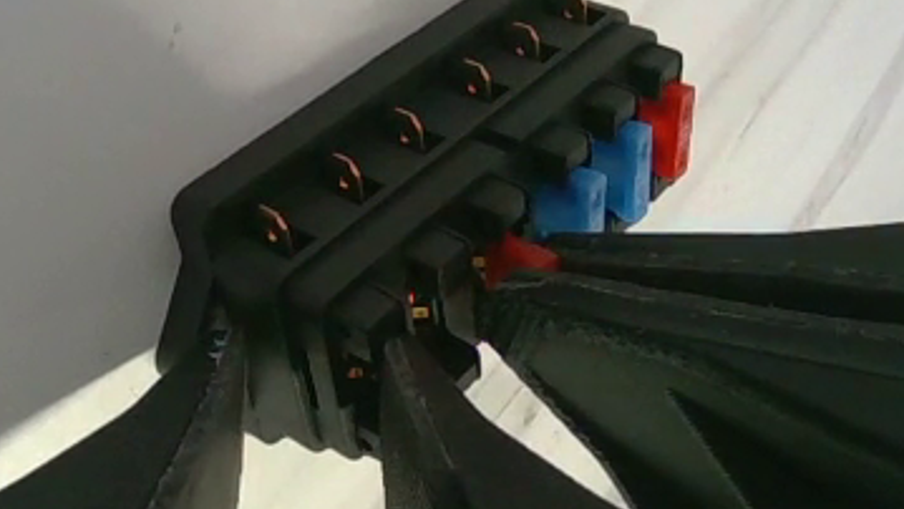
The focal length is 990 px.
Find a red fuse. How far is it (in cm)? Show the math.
Pixel: (671, 114)
Edge pixels: (666, 84), (666, 180)
Size in pixels = 180 − 84 = 96 px
Real size ≈ 1.8 cm
Distance from the camera = focal length × real size ÷ size in pixels = 990 × 1.8 ÷ 96 = 18.6 cm
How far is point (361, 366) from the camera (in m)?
0.141
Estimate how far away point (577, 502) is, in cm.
8.2
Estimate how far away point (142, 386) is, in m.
0.155
